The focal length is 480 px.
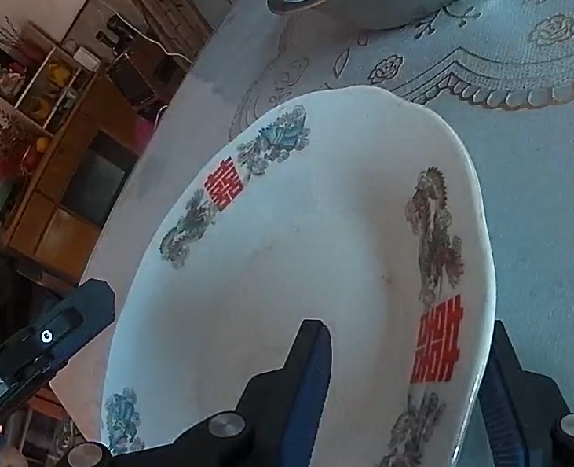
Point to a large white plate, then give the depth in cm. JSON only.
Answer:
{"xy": [294, 269], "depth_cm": 19.9}

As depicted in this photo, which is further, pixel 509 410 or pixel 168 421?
pixel 168 421

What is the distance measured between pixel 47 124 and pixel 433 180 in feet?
9.999

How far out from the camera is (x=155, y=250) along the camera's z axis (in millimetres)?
247

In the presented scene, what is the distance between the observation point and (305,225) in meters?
0.203

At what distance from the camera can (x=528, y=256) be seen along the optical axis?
130 mm

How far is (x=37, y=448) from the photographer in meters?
2.348

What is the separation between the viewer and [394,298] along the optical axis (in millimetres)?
153

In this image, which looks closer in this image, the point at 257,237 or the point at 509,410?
the point at 509,410

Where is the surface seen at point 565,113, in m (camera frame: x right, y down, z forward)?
(0.094, -0.041, 0.141)

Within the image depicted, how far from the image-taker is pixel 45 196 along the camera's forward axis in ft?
8.106

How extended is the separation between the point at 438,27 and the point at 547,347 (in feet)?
0.578

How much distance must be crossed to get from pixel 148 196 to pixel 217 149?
103 millimetres

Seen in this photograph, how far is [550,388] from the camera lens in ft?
0.265

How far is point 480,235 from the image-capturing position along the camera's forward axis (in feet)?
0.344

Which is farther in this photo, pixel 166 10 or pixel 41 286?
pixel 41 286

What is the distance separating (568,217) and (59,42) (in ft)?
10.297

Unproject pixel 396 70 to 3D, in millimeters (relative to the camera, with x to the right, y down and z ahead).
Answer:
(53, -82, 229)
